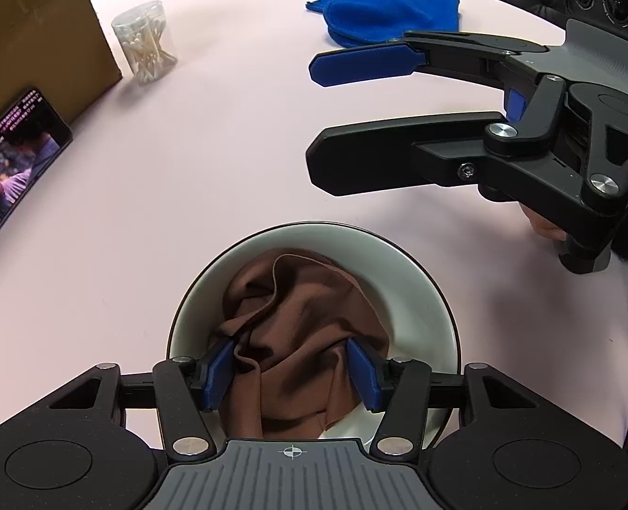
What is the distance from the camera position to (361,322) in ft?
0.432

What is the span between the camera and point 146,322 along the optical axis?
0.592 ft

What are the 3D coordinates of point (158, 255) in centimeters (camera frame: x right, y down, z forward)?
(-9.6, 0.0, 20.1)

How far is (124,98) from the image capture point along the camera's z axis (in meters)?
0.294

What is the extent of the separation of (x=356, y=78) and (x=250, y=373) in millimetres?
149

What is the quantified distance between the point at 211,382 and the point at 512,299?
0.170 meters

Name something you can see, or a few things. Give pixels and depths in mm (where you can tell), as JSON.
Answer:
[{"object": "blue towel", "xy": [387, 8], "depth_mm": 317}, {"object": "brown cloth", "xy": [298, 330], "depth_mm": 128}, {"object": "box", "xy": [4, 22]}, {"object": "pink table", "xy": [224, 148], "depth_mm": 244}, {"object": "bowl", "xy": [424, 292], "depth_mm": 123}]

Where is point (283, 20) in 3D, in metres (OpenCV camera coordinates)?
(-0.033, -0.288, 0.356)

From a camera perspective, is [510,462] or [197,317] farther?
[197,317]

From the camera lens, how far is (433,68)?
6.04 inches

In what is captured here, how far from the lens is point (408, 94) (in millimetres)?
271

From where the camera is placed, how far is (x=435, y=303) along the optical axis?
12.0 centimetres

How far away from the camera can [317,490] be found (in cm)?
4.8

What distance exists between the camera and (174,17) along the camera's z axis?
0.397m

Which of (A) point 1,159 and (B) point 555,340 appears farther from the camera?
(A) point 1,159

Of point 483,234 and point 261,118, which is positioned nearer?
point 483,234
